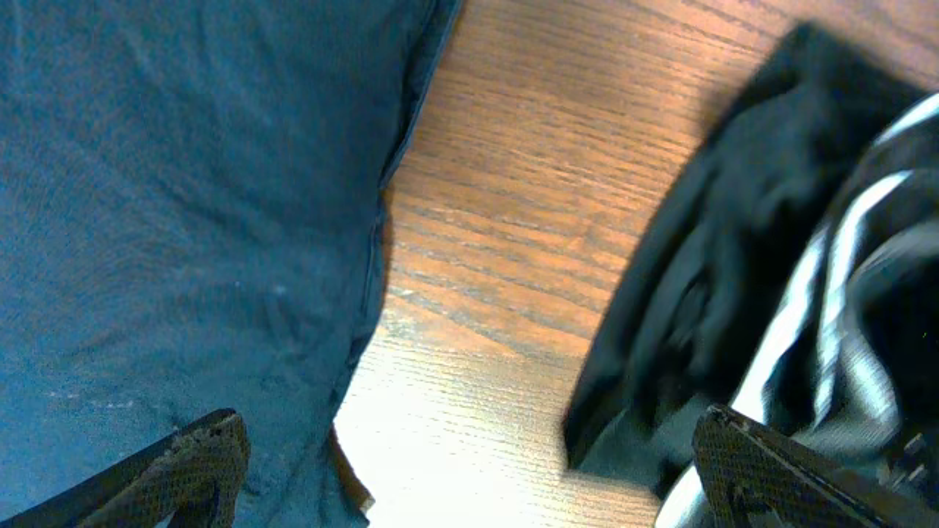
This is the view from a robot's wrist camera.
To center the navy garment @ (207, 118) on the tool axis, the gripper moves 9.7 cm to the left and 4.4 cm up.
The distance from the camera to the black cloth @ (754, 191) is 26.0 cm.
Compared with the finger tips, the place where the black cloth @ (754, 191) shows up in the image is higher.
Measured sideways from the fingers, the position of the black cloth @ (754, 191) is 15.5 cm to the right.
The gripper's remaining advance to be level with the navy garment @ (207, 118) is 10.9 cm.
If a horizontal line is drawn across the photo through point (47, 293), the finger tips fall below it.
